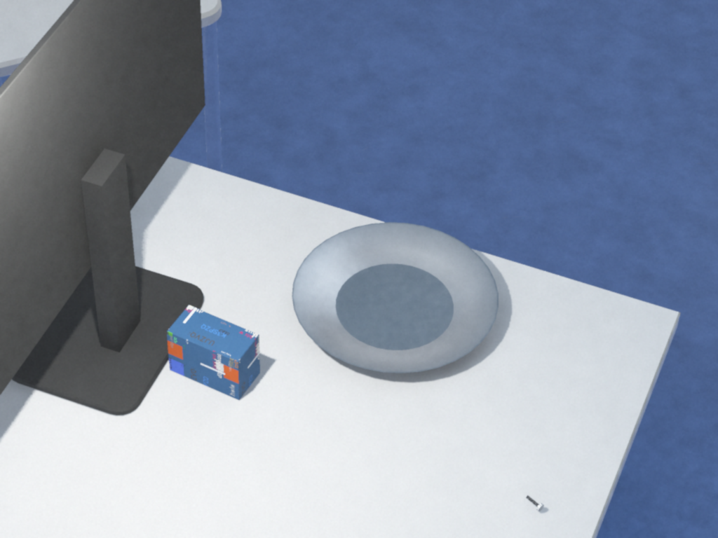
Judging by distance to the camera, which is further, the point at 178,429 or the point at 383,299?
the point at 383,299

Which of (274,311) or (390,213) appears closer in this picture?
(274,311)

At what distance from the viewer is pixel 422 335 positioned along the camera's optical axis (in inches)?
82.60

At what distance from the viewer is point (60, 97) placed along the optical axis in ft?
5.80

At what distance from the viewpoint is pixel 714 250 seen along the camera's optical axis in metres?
3.24

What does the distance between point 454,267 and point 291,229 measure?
0.22 meters

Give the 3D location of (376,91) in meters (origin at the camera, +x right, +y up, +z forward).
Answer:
(0.036, 0.361, 3.528)

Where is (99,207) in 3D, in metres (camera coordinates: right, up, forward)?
(-0.282, 0.067, 1.890)

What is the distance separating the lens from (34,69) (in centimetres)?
169.2

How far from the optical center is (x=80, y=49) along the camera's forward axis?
178.0 centimetres

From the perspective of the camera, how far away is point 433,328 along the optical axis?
82.94 inches

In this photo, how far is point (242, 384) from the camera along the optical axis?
2017 mm

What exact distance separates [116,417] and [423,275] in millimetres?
428

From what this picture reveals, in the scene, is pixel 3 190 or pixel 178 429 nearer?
pixel 3 190

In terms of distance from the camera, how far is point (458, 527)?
6.259 feet

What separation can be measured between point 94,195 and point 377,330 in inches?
16.17

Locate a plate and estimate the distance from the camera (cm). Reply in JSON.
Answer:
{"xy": [395, 297], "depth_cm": 214.1}

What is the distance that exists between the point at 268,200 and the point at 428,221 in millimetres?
1039
